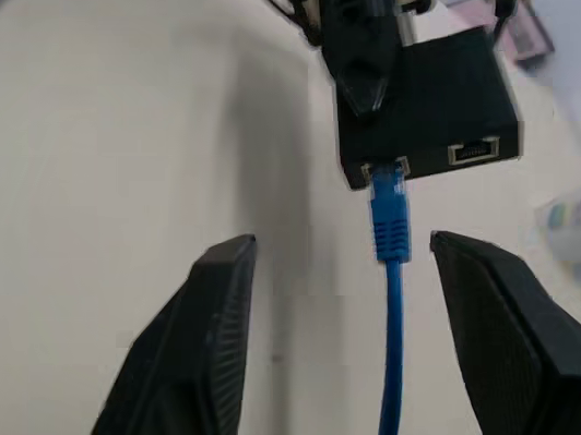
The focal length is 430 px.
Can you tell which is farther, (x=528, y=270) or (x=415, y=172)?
(x=415, y=172)

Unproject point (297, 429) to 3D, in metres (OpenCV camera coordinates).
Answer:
(0.003, 0.090, 0.184)

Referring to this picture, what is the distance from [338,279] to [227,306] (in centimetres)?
17.7

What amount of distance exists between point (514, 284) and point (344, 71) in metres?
0.103

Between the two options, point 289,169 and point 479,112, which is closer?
point 479,112

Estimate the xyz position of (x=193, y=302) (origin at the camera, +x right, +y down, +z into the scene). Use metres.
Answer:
(-0.015, 0.014, 0.070)

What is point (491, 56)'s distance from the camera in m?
0.147

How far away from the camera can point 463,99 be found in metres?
0.143

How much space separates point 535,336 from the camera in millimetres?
61

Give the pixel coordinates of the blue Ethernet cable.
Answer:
[392, 307]

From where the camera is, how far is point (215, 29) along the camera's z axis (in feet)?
0.973

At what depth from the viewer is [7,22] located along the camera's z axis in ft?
0.659

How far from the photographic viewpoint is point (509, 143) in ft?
0.461

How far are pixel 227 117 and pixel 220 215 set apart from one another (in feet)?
0.235

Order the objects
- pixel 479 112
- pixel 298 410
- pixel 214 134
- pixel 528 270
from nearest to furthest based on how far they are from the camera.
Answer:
pixel 528 270, pixel 479 112, pixel 298 410, pixel 214 134

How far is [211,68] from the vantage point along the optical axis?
27.5cm

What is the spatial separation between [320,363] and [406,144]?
0.116m

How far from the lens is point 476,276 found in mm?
77
